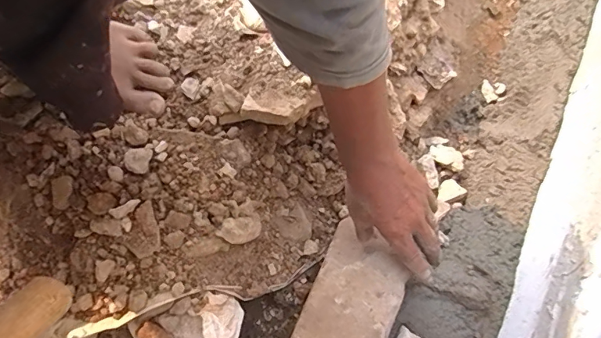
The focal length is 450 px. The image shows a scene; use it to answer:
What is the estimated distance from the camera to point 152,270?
475 mm

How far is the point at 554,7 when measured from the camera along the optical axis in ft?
2.505

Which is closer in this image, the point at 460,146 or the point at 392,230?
the point at 392,230

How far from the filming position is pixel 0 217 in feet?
1.723

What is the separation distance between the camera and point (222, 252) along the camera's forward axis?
0.515 metres

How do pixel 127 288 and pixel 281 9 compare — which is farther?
pixel 127 288

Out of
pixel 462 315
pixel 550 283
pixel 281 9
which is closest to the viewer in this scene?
pixel 281 9

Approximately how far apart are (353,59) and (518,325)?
1.121 ft

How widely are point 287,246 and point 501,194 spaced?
309 mm

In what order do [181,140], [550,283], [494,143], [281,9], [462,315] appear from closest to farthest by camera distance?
[281,9], [550,283], [181,140], [462,315], [494,143]

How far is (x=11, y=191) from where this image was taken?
0.513 meters

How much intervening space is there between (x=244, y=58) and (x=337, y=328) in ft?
1.040

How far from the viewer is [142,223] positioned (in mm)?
468

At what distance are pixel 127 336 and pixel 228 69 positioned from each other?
1.033 ft

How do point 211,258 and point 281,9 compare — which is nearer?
point 281,9

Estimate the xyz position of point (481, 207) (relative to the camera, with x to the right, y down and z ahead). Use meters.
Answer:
(0.251, 0.054, 0.622)

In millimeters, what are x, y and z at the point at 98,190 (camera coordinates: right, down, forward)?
(-211, 23, 475)

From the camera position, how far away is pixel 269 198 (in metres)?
0.544

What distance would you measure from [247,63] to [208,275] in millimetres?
239

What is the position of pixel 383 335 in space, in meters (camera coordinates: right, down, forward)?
(0.093, 0.185, 0.491)

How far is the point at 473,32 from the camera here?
0.777 meters

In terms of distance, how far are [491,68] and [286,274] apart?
49.2 centimetres

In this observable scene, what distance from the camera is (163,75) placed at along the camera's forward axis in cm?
52.3
